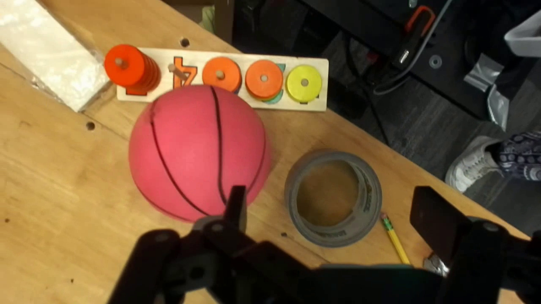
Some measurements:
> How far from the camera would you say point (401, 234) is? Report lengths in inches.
The depth is 13.8 inches.
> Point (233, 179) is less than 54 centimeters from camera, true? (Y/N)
Y
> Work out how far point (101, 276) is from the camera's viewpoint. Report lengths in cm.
About 33.9 centimeters.
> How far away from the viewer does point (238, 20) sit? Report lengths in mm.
Roughly 1165 millimeters from the viewpoint.
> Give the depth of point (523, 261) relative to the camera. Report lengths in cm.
Its depth is about 11.0 centimeters.
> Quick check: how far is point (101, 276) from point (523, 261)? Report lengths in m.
0.371 meters or so.
